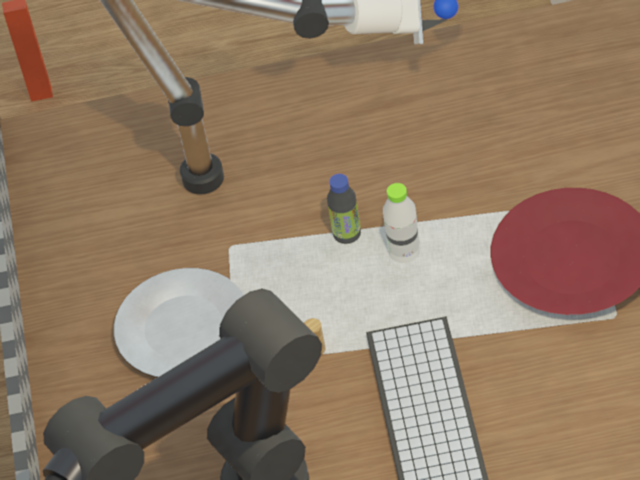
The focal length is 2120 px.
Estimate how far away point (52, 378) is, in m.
3.359
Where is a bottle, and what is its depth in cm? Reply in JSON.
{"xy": [401, 225], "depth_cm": 335.5}
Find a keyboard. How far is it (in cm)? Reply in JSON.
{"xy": [425, 402], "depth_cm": 323.3}
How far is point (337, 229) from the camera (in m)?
3.442
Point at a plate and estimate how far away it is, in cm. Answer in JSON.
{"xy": [172, 317], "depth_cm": 340.5}
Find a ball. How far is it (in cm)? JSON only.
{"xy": [445, 8], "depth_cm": 335.2}
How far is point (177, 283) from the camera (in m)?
3.439
